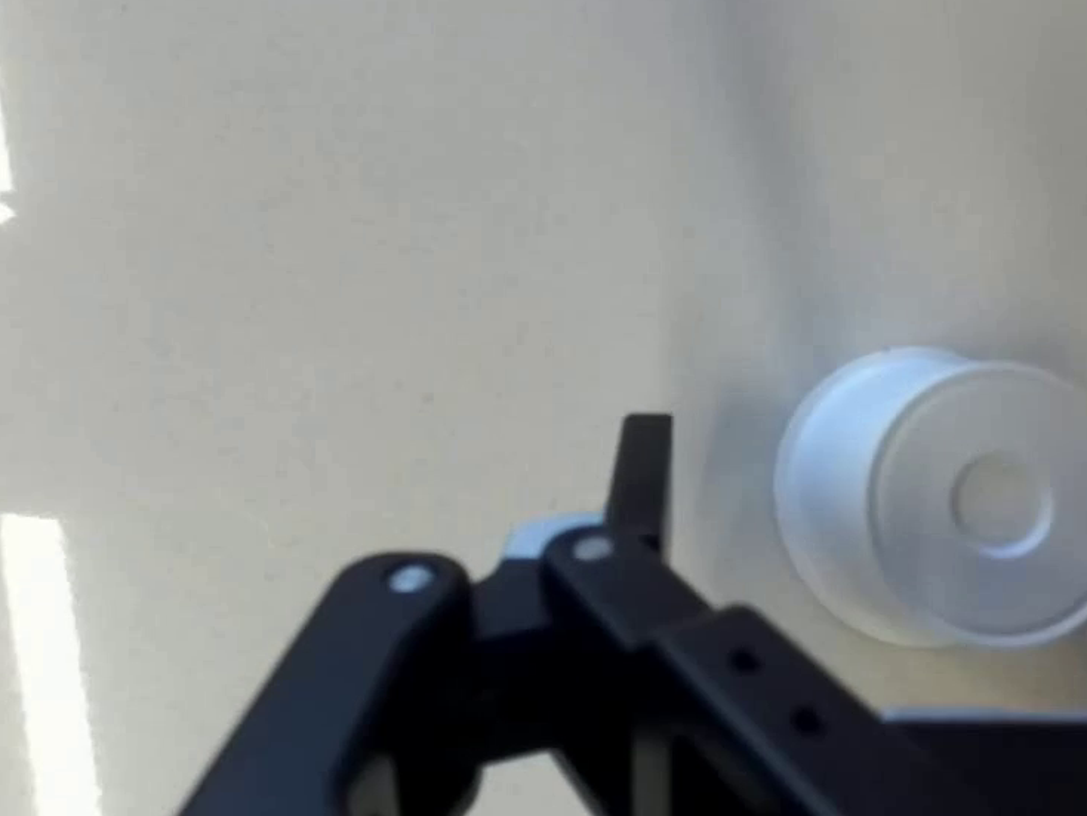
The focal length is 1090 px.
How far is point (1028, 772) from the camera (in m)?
0.089
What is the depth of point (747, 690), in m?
0.089
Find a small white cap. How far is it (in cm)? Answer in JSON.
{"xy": [954, 480], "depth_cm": 14.4}
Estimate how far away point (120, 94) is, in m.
0.188
